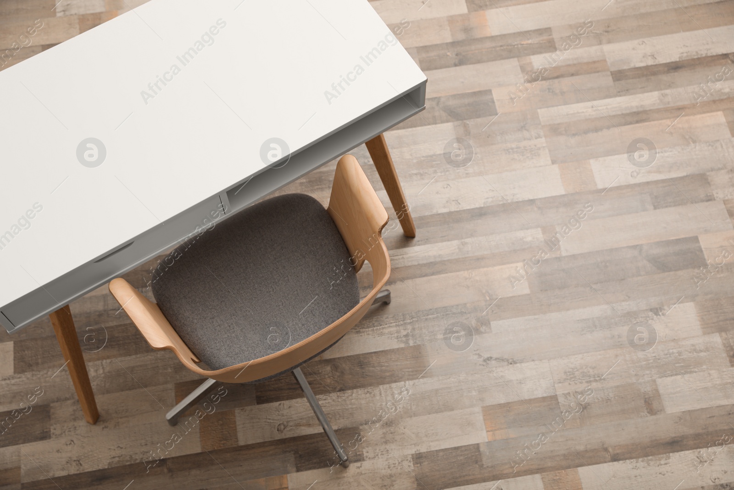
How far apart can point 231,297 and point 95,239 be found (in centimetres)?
39

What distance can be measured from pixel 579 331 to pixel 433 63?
4.01ft

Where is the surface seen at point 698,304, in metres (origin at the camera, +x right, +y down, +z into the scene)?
(1.22, 0.22, 2.10)

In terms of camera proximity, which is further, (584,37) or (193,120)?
(584,37)

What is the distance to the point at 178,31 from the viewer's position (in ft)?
5.11

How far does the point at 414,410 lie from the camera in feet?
6.54

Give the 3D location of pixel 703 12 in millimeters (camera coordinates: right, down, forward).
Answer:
(1443, -999, 2451)

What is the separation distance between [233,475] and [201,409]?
25 cm

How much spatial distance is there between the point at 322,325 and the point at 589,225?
119cm

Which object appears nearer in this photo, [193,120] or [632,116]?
[193,120]

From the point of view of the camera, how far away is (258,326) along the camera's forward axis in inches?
62.1

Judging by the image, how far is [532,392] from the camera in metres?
2.01

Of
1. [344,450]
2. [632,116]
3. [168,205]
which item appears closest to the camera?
[168,205]

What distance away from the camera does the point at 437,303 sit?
2105mm

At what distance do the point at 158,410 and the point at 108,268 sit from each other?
76 cm

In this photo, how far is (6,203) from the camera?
1.41 m

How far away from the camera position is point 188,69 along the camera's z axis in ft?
5.01

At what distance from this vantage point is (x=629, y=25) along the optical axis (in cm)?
243

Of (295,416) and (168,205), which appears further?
(295,416)

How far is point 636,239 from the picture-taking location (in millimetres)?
2176

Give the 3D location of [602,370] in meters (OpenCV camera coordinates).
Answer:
(0.84, 0.45, 2.03)

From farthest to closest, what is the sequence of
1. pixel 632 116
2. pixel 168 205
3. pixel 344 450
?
pixel 632 116
pixel 344 450
pixel 168 205

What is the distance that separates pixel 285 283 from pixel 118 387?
0.85 m
